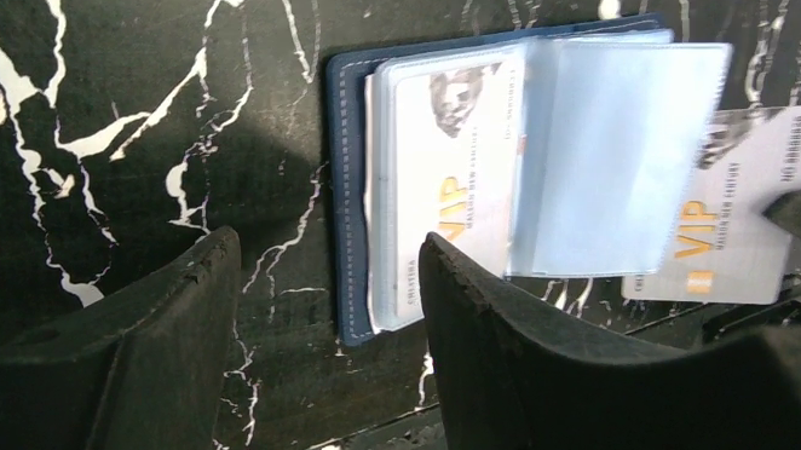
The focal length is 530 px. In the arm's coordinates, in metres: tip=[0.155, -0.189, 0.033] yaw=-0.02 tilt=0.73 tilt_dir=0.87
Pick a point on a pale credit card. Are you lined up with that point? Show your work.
Pale credit card: at (727, 248)
Going straight down, the gripper lands at: (296, 215)
Error right in the image ≈ 0.153 m
Error up in the image ≈ -0.024 m
Image right, in the arm's axes = (cos(yaw), sin(yaw)) = (cos(-0.02), sin(-0.02)) = (1.000, -0.020)
Image up, in the arm's axes = (-sin(yaw), cos(yaw)) = (0.020, 1.000)
Move = error right × image right + error up × image up = 0.153 × (1.000, -0.020) + (-0.024) × (0.020, 1.000) = (0.153, -0.027) m
New position = tip + move = (0.155, -0.189) + (0.153, -0.027) = (0.308, -0.216) m
Distance to move = √(0.153² + (-0.027)²) = 0.155 m
Lined up (within 0.02 m)? 0.155 ≥ 0.02, so no
